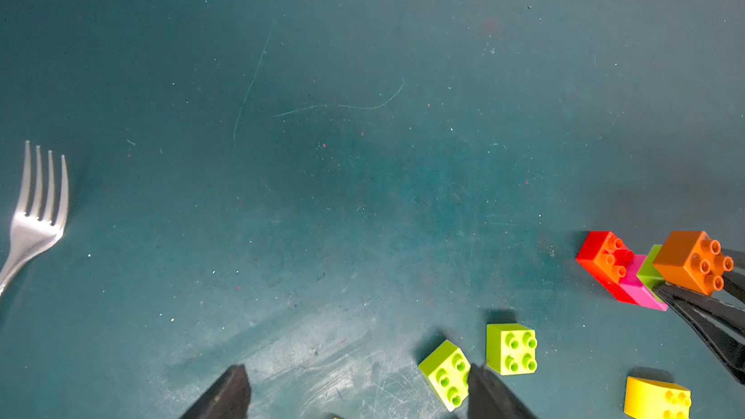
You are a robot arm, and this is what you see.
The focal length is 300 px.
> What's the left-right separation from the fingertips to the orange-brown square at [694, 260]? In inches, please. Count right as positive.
+9.1
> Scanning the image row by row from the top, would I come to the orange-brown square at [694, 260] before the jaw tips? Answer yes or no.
Yes
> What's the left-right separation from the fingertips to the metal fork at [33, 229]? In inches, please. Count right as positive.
-7.8
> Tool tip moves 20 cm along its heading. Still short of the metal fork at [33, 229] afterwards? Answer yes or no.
No
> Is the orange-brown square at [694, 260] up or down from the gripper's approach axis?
down
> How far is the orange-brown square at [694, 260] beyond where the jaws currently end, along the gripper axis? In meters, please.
0.111
